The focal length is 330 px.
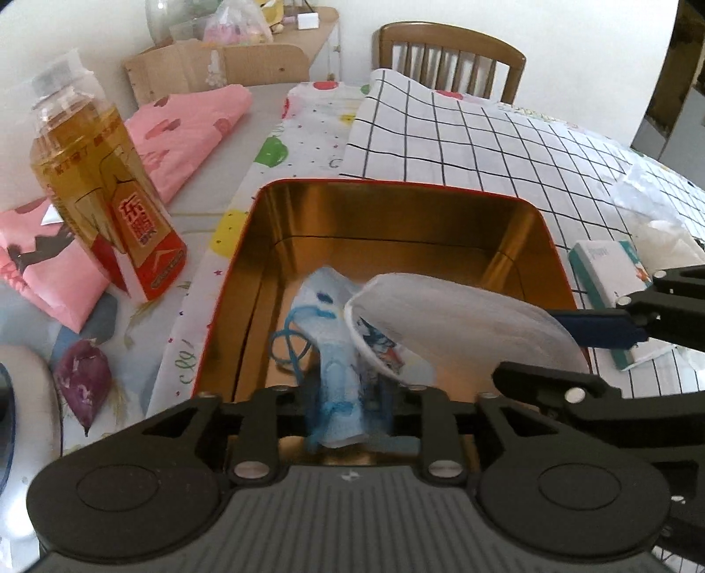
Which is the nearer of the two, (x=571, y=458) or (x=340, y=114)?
(x=571, y=458)

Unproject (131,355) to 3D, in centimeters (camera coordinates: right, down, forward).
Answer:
(-15.8, 4.5, 19.8)

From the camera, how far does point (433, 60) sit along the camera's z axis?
0.85 meters

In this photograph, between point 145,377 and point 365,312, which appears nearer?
point 365,312

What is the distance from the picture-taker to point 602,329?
0.403 ft

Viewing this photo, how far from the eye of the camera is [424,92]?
1.303 feet

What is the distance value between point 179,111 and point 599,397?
19.64 inches

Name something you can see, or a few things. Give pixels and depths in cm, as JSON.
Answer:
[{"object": "desk", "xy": [260, 110], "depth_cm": 38.4}, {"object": "blue mask", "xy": [339, 366], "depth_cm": 13.2}, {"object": "red tin", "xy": [535, 253], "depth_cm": 19.1}]

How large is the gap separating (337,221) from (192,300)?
119 mm

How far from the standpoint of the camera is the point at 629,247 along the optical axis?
232mm

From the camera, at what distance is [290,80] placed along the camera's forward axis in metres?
0.45

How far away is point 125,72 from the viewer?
40.4 cm

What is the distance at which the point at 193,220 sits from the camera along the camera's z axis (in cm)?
26.9

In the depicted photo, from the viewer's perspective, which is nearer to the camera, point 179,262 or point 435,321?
point 435,321

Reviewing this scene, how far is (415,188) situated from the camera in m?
0.20

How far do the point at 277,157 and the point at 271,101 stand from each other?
15.9 centimetres

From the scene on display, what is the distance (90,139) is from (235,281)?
11.9 centimetres

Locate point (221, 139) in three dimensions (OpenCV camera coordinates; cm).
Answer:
(-15.3, -18.4, 34.4)
